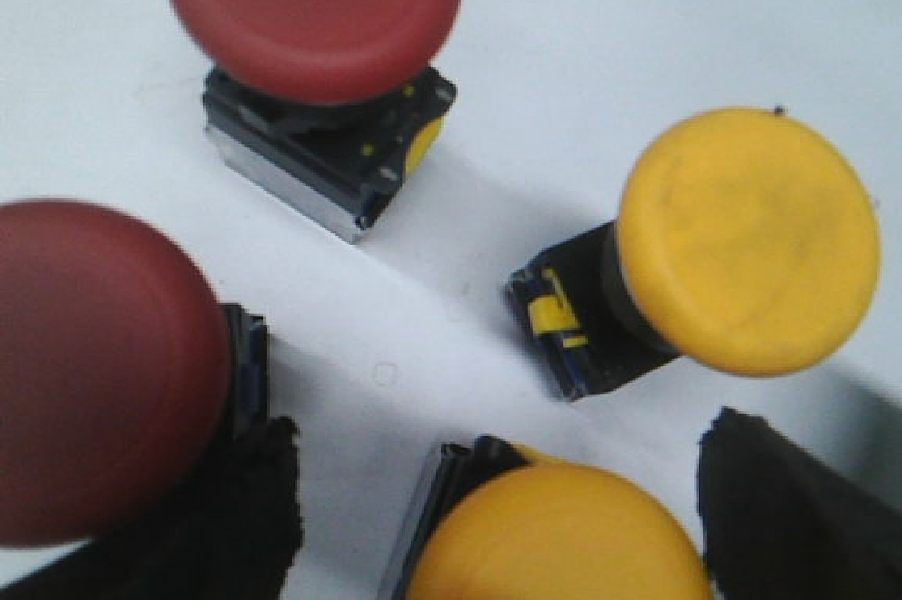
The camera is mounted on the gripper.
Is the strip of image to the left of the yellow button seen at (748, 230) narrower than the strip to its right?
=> No
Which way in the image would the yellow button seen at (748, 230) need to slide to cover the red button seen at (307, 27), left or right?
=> Left
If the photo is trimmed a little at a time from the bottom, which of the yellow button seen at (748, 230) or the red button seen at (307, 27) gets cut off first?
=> The yellow button
